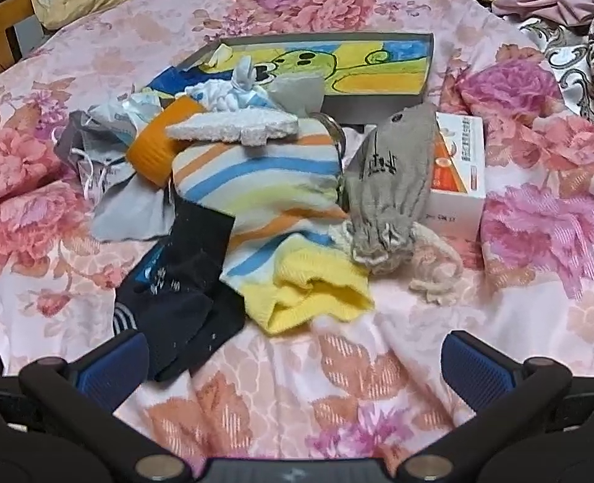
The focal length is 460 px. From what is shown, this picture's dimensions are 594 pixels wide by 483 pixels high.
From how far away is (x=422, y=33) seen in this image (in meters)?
0.600

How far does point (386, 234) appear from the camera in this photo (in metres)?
0.286

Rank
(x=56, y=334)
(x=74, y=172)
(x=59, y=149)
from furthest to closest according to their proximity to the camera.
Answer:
(x=74, y=172), (x=59, y=149), (x=56, y=334)

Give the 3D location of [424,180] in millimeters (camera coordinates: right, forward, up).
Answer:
(91, 317, 43)

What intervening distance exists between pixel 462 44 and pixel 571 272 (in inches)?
16.72

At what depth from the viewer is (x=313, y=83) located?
0.420 m

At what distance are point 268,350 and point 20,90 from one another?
1.642 ft

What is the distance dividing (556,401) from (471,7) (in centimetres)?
75.7

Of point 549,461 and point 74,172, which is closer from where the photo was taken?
point 549,461

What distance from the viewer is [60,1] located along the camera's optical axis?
2.568 feet

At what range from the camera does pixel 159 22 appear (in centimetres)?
74.8

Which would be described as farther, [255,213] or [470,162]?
[470,162]

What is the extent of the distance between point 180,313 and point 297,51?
0.524 m

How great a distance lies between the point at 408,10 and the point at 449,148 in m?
0.481

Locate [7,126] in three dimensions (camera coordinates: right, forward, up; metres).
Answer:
(-0.349, 0.461, 0.135)

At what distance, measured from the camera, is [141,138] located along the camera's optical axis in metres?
0.346

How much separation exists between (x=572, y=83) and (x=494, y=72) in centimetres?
10.0

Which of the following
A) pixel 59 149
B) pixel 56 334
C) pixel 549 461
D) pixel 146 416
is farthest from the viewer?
pixel 59 149

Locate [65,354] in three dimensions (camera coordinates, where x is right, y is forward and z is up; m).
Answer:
(-0.142, 0.250, -0.070)

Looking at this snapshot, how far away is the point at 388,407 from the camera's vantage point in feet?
0.779

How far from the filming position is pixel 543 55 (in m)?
0.484

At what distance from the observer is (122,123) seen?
39.1cm

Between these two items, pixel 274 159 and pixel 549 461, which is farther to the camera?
pixel 274 159
